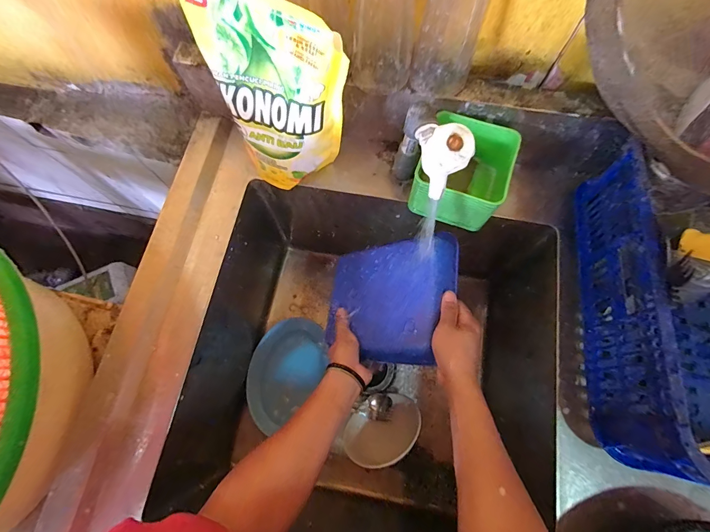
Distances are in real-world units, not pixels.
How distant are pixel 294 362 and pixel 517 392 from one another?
0.429m

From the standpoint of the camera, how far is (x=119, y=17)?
53.7cm

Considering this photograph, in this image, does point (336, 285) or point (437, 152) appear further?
point (336, 285)

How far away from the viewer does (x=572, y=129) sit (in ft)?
1.573

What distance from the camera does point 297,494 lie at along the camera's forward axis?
38.0 centimetres

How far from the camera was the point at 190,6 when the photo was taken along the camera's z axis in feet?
1.206

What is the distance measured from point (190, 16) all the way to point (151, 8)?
211 millimetres

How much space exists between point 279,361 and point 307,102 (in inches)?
20.54

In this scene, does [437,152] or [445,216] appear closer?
[437,152]

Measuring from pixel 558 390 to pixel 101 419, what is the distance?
0.599 meters

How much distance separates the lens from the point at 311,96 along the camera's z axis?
39.0 centimetres

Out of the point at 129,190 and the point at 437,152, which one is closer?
the point at 437,152

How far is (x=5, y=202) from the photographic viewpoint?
4.018ft

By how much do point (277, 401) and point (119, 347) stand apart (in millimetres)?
333

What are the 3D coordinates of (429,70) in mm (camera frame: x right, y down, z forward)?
(95, -250, 445)

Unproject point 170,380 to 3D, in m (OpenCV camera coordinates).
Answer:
(-0.249, 0.155, 0.470)

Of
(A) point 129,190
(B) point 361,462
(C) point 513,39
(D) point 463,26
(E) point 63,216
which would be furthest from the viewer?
(E) point 63,216

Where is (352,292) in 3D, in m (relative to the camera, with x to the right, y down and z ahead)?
(-0.004, 0.046, 0.606)

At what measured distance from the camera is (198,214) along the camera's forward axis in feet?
1.796

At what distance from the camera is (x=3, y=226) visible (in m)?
1.271

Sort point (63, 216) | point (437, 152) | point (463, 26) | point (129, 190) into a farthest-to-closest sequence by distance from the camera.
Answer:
1. point (63, 216)
2. point (129, 190)
3. point (463, 26)
4. point (437, 152)

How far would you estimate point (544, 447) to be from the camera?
47.5 cm

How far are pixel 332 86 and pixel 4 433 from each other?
19.40 inches
